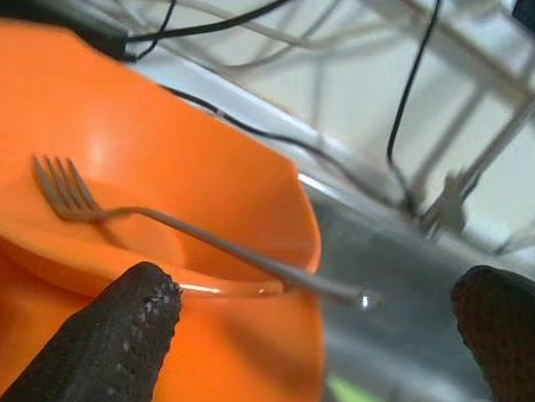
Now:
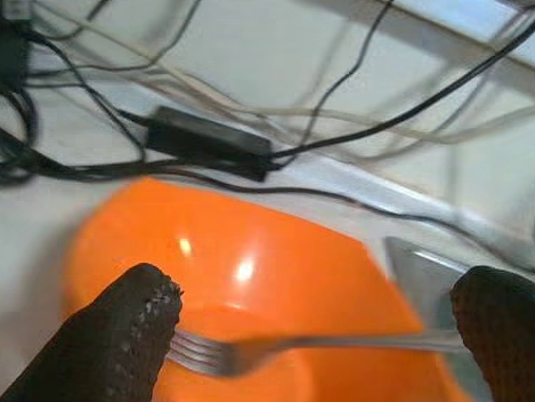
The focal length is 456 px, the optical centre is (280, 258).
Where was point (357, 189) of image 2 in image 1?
[222, 100]
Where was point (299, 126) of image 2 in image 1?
[157, 19]
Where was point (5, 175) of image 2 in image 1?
out of view
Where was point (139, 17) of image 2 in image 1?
out of view
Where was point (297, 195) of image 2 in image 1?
hidden
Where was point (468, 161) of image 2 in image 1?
[332, 84]
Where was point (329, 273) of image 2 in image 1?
[160, 124]
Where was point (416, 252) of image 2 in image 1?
hidden
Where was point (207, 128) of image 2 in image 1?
out of view
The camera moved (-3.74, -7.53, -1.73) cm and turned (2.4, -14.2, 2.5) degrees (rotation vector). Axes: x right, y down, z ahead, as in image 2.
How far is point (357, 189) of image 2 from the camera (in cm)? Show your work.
Match in image 1: (222, 100)
Lens distortion: small
With the camera's turn undone = (222, 100) rotated by (-2.4, 14.2, -2.5) degrees = (329, 122)
Parallax in y = 122 - 189 = -67 px
Pixels from centre = 122 - 258 = -136 px
Depth = (focal length × move down - pixels from centre × move ahead) / parallax = (456 × (-7.53) - (-136) × (-1.73)) / (-67) = (-3433.68 - 235.28) / (-67) = -3668.96 / (-67) = 54.8 cm
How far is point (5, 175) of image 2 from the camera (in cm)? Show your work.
Match in image 1: out of view, so can't triangulate
Estimated depth ≈ 32.7 cm
